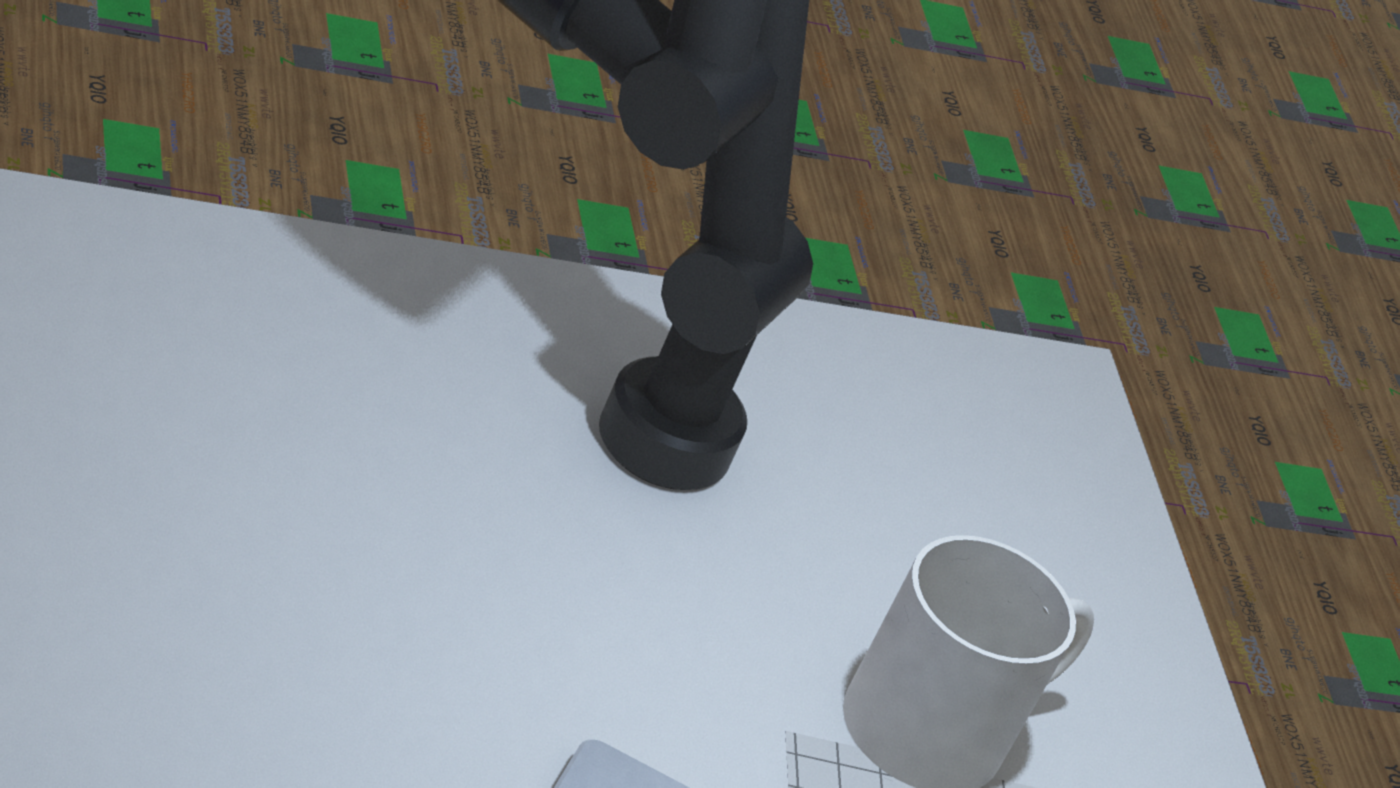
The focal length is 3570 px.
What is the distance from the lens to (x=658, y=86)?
171.4cm

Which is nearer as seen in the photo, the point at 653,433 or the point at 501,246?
the point at 653,433

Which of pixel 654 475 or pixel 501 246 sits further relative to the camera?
pixel 501 246

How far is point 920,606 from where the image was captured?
1.73 m

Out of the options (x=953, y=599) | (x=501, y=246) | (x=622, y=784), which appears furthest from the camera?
(x=501, y=246)

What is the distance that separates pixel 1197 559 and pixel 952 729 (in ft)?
5.12

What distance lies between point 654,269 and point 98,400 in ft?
5.14

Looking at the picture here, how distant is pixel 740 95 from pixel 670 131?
3.8 cm

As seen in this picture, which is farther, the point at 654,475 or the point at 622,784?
the point at 654,475

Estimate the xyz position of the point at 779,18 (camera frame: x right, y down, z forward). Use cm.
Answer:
(3.9, -18.2, 173.4)

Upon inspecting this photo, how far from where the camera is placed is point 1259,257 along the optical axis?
12.107 feet

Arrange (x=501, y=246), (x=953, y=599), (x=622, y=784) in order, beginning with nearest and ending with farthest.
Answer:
(x=622, y=784) → (x=953, y=599) → (x=501, y=246)

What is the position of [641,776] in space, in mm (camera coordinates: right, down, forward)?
(-28, 182, 1700)

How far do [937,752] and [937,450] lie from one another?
269 mm

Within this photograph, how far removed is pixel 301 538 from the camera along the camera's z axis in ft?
5.78

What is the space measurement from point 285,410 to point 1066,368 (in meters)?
0.50

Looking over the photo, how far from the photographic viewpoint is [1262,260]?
12.099ft

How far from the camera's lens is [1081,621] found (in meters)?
1.80

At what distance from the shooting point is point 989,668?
1.72m

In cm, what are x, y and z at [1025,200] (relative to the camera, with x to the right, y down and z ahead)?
(33.0, -19.6, 362.3)

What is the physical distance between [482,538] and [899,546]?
0.24 metres

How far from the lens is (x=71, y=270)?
1854 mm

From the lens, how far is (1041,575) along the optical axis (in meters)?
1.78
